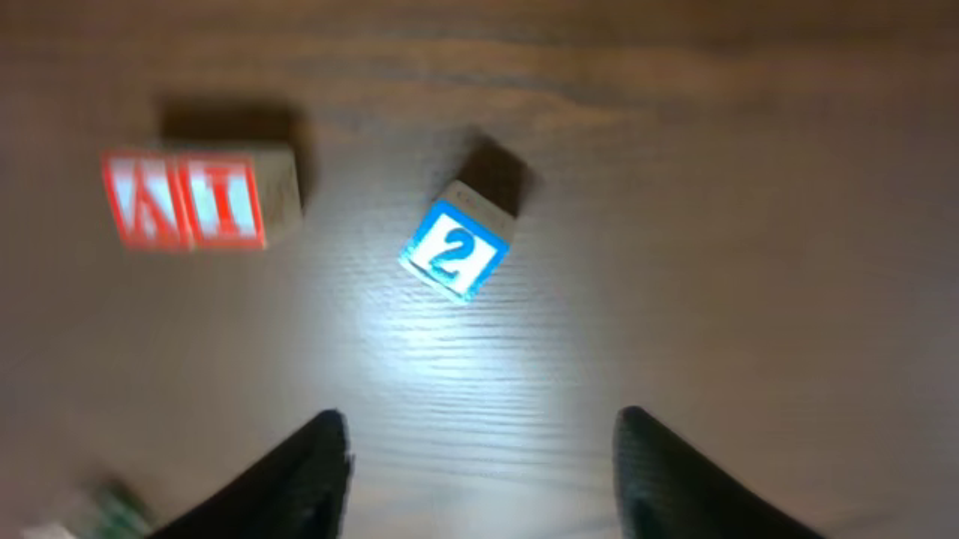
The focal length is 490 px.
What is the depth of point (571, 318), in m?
0.202
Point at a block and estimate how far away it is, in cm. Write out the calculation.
Location: (457, 247)
Endpoints: (424, 220), (495, 267)
Span in the image = √((495 − 424)² + (267 − 220)²) = 85 px
Physical span ≈ 2.9 cm
Distance = focal length × physical span ÷ span in the image = 490 × 2.9 ÷ 85 = 16.7 cm
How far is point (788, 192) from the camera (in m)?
0.172
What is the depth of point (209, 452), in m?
0.263
